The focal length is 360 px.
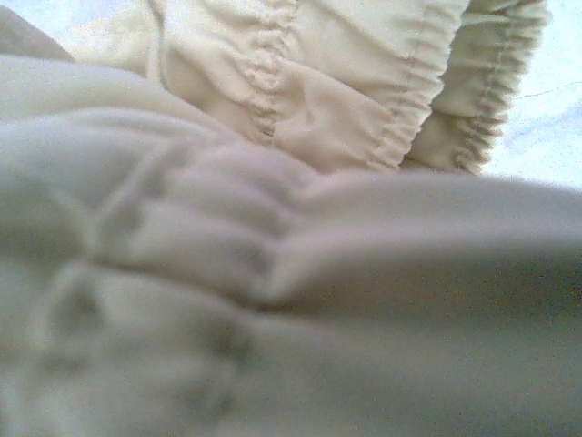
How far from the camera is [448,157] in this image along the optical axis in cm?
19.2

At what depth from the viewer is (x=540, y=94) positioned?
0.631ft

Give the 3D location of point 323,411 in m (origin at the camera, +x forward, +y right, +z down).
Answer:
(0.058, 0.006, 0.031)

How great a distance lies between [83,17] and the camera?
7.62 inches

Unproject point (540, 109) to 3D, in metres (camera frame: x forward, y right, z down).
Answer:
(0.194, 0.139, -0.060)

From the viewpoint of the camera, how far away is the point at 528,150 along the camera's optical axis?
0.651 feet

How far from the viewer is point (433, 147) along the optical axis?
192mm

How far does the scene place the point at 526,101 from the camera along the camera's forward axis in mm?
193

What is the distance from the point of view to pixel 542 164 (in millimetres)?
200

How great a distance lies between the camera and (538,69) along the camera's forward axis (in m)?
0.190

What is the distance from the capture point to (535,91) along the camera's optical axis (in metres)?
0.192

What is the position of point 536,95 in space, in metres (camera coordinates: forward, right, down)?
(0.192, 0.136, -0.068)

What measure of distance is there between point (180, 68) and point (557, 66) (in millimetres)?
195
